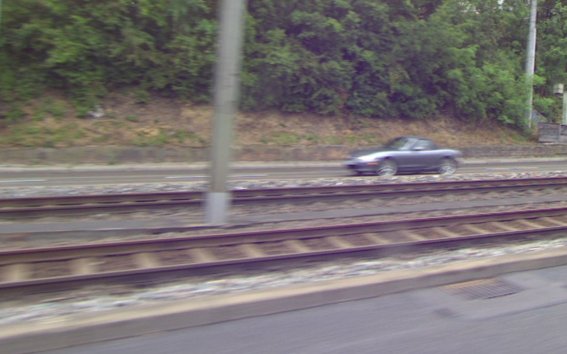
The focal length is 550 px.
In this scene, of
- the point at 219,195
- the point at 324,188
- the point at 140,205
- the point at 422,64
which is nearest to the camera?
the point at 219,195

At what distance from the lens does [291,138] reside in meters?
21.7

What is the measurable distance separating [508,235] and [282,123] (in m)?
15.4

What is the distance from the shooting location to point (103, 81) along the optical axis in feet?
68.3

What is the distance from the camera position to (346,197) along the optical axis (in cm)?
1084

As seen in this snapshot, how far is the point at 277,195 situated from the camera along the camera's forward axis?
10.7 m

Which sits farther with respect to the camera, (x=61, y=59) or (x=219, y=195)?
(x=61, y=59)

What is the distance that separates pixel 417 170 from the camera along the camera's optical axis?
49.3ft

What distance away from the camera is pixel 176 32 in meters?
20.4

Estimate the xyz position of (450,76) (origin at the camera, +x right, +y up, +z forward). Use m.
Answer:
(8.09, 4.68, 25.91)

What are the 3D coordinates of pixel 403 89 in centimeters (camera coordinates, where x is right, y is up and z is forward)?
(553, 388, 2489)

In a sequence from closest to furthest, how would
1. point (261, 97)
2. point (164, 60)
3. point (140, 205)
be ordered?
point (140, 205) < point (164, 60) < point (261, 97)

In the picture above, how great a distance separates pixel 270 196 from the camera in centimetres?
1061

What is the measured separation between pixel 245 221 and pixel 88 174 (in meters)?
7.19

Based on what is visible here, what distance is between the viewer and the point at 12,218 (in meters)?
8.36

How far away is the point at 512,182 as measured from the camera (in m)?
13.3

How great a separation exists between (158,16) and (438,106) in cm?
1394

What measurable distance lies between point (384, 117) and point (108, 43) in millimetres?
11904

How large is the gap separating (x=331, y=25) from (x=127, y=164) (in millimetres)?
9500

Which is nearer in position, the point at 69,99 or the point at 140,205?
the point at 140,205

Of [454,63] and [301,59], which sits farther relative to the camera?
[454,63]

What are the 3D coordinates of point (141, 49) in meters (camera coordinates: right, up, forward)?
(-5.06, 4.47, 20.59)

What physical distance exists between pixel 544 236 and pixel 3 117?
17700 mm
